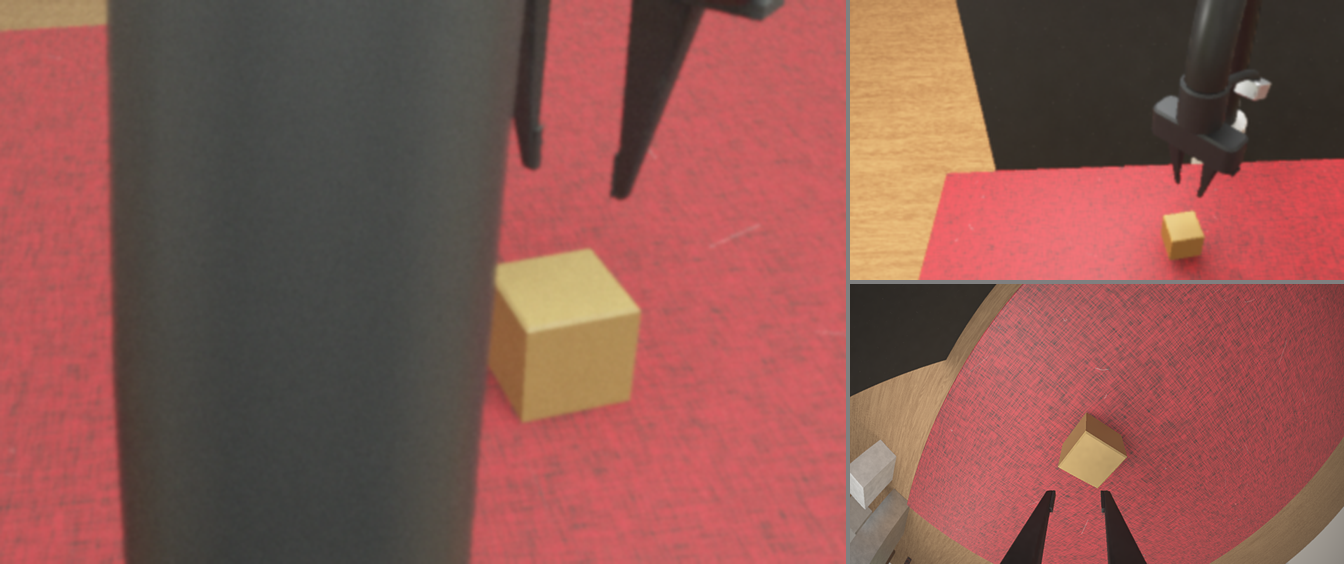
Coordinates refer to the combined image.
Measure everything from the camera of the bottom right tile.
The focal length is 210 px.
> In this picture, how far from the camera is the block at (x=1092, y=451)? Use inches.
7.9 inches.
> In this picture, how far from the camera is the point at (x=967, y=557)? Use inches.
55.8 inches.
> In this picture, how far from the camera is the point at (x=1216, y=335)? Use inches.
7.9 inches.
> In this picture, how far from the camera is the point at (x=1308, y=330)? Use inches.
7.5 inches.
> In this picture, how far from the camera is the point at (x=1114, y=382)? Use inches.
8.8 inches.
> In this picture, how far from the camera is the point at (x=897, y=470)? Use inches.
40.0 inches.
